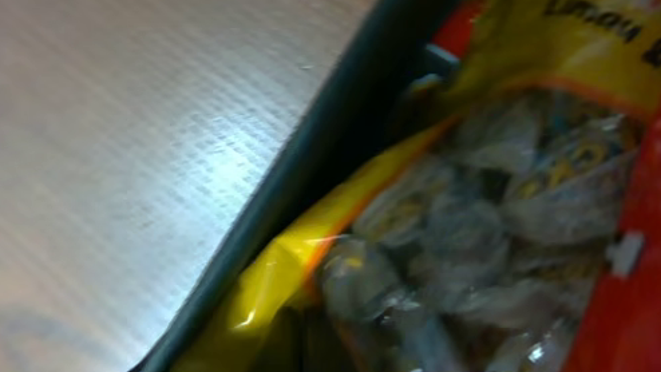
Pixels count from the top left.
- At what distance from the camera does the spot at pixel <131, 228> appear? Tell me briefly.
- Maybe 16.3 centimeters.
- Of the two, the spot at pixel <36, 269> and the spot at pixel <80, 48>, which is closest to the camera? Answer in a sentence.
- The spot at pixel <80, 48> is nearer the lens.
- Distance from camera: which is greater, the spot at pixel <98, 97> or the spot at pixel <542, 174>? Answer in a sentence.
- The spot at pixel <98, 97> is further away.
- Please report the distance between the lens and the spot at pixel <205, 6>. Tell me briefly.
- 13.3 centimeters, roughly.
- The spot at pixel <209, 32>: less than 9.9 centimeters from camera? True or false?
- False
